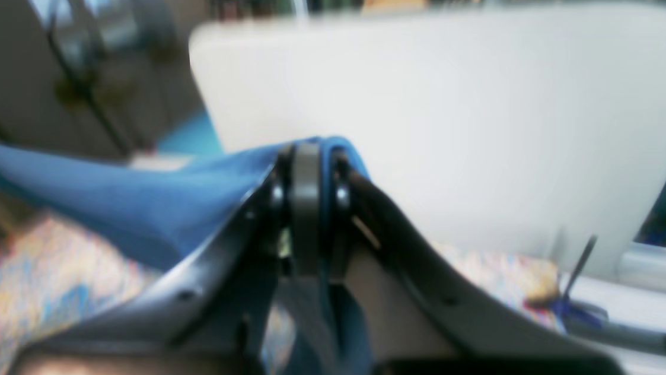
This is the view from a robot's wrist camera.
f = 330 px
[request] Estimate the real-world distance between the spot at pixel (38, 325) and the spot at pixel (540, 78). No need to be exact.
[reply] 969 mm
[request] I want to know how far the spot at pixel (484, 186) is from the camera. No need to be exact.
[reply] 536 mm
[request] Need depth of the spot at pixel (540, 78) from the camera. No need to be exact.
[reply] 407 mm
